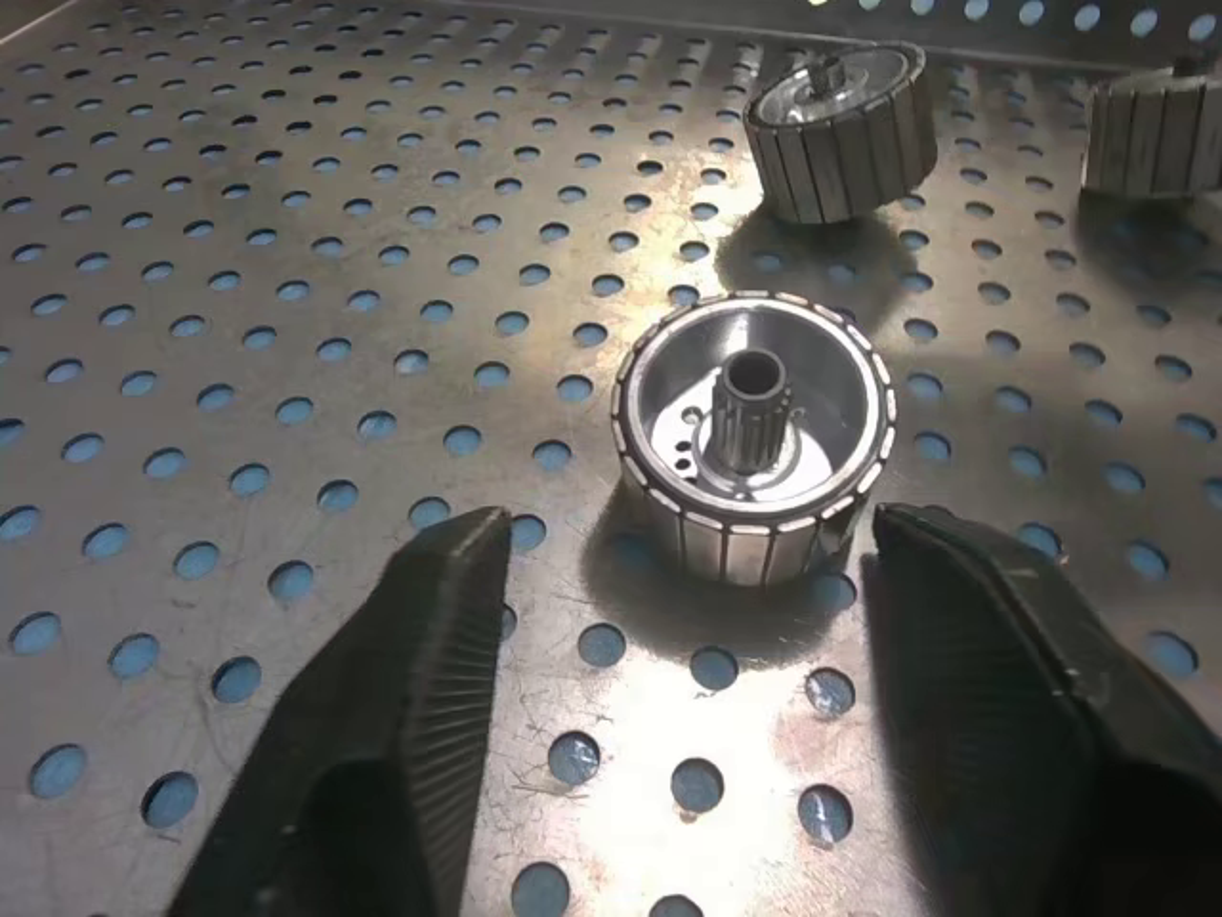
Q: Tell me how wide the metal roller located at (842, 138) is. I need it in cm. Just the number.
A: 3.4
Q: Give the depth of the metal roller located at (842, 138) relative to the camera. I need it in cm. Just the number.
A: 13.8
